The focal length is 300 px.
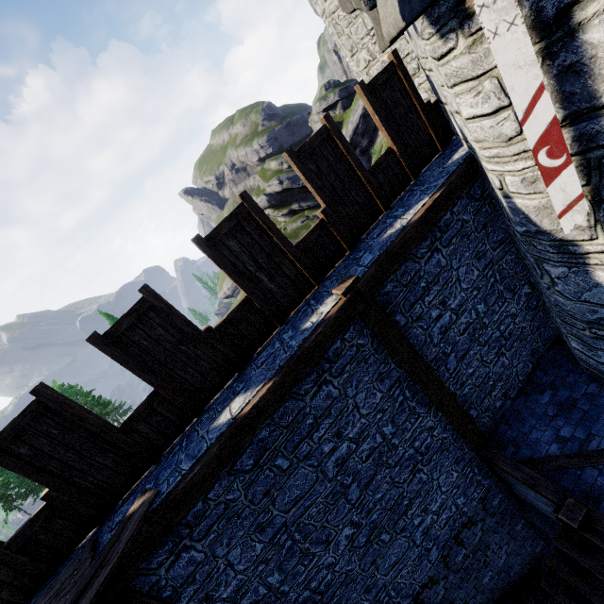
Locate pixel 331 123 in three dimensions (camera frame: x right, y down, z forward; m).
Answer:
(0.51, -3.08, 5.20)

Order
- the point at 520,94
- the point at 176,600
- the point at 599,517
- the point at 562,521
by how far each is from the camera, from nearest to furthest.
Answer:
the point at 520,94 → the point at 176,600 → the point at 599,517 → the point at 562,521

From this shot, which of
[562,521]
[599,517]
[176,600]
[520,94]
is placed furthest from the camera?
[562,521]

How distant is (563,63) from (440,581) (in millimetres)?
9278

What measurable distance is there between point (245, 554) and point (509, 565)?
751cm

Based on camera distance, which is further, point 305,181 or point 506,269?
point 506,269

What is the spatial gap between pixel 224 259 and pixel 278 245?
3.17ft

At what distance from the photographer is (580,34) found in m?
2.67

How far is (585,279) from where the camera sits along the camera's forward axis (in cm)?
446

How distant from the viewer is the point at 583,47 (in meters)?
2.71

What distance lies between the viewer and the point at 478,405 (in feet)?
20.9

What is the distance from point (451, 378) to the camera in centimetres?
591

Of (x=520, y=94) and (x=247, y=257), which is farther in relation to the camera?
(x=247, y=257)

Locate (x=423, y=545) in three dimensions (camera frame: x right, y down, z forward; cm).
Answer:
(252, 506, 627)

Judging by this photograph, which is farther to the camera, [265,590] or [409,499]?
[409,499]

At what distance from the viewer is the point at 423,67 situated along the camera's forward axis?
5355 millimetres

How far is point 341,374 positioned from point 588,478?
15.3 feet

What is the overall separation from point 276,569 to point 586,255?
6626 millimetres

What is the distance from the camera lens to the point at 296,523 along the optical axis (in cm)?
491

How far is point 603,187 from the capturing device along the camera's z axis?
3420mm

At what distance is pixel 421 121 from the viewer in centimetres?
599

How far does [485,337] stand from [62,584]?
7.78 m

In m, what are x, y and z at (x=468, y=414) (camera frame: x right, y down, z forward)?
(3.38, 2.29, 6.14)
